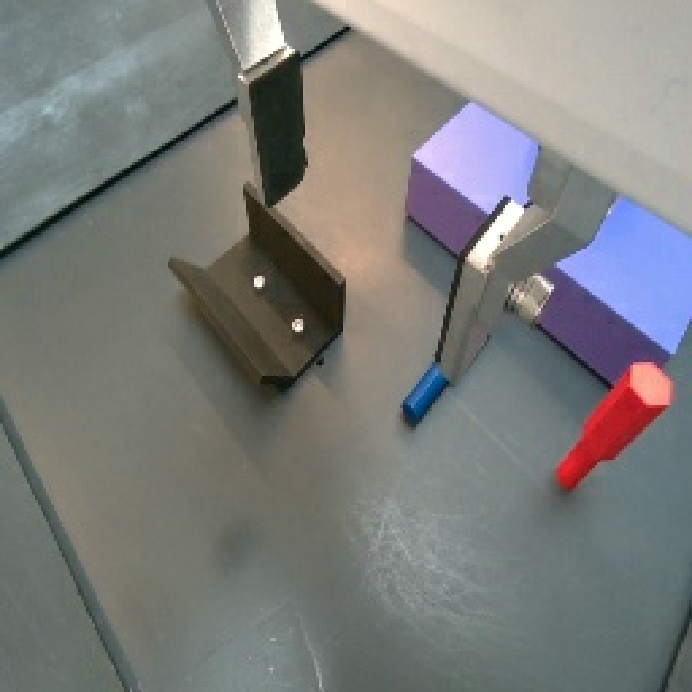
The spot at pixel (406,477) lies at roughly 12 in from the camera.
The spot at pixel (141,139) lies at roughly 18 in from the camera.
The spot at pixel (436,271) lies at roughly 15 in from the camera.
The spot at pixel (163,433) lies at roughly 12 in from the camera.
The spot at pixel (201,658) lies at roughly 10 in from the camera.
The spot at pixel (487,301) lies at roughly 4 in from the camera.
